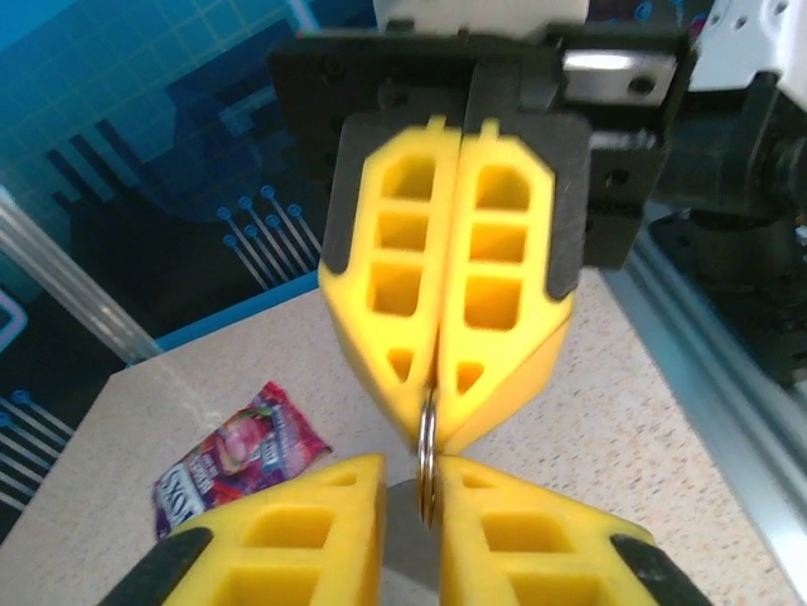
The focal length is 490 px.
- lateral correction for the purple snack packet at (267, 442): left
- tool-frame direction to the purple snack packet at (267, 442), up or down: down
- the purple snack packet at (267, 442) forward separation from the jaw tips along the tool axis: 10.1 inches
